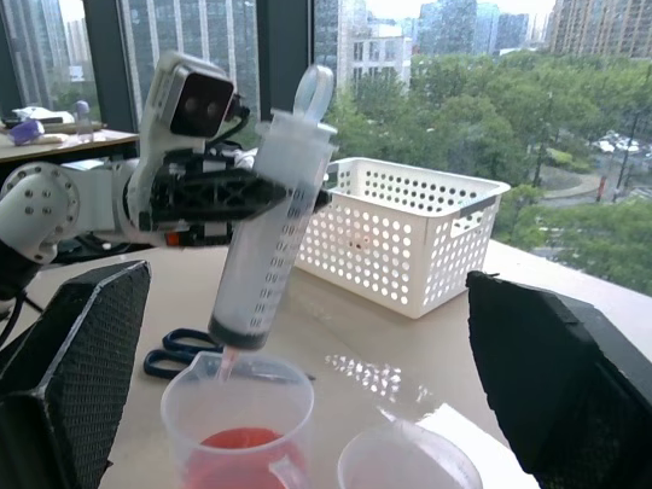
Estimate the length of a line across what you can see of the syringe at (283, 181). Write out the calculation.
Actual span ~ 17.5 cm
Edges: (228, 345), (323, 67)
Span in the image = sqrt((323 - 228)**2 + (345 - 67)**2) = 294 px
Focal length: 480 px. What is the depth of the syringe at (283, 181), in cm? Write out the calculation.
Depth = focal length * actual span / span in the image = 480 * 17.5 / 294 = 28.6 cm
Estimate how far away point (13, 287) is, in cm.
35.7
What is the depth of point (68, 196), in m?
0.348
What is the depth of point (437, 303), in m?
0.533
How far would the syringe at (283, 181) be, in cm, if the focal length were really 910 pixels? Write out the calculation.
Depth = focal length * actual span / span in the image = 910 * 17.5 / 294 = 54.2 cm
